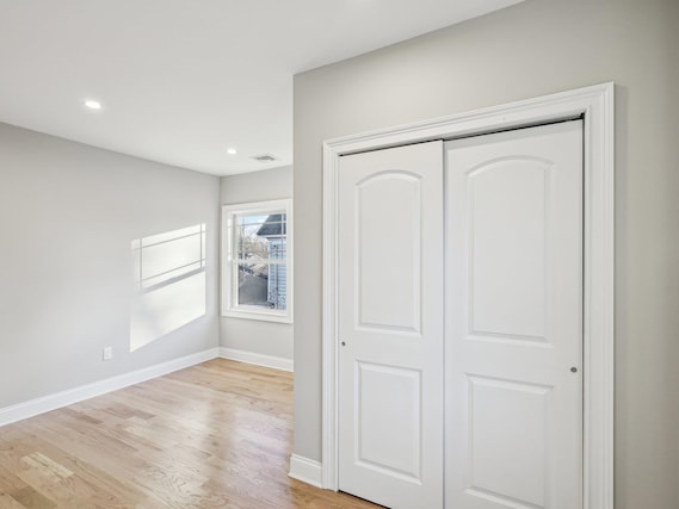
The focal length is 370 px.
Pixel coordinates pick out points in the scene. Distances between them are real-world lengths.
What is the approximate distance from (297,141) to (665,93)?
178cm

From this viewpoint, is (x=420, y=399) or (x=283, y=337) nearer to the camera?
(x=420, y=399)

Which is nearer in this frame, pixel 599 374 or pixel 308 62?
pixel 599 374

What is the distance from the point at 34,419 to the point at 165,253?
205 centimetres

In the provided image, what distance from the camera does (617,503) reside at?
160 cm

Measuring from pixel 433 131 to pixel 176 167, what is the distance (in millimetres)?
3726

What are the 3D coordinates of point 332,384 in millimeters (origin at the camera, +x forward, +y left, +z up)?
(2234, 46, -783)

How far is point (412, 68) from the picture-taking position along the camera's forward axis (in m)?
2.04

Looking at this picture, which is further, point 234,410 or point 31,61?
point 234,410

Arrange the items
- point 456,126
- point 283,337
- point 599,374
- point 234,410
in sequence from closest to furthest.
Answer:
1. point 599,374
2. point 456,126
3. point 234,410
4. point 283,337

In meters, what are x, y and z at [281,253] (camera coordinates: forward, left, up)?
(4.96, 0.79, 0.02)

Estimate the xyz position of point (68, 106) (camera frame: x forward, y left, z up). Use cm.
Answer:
(277, 209, 114)

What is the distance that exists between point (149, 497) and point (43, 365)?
205 cm

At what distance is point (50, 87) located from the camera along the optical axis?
2.46 metres

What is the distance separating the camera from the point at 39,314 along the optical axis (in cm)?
330

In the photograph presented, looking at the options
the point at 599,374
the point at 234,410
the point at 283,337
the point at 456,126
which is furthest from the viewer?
the point at 283,337

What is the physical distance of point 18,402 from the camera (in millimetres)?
3140

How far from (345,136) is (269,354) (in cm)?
345

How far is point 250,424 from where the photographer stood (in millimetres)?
3123

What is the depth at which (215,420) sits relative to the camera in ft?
10.5

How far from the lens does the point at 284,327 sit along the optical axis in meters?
4.72

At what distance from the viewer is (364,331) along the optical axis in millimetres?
2168

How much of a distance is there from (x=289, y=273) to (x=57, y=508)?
312cm
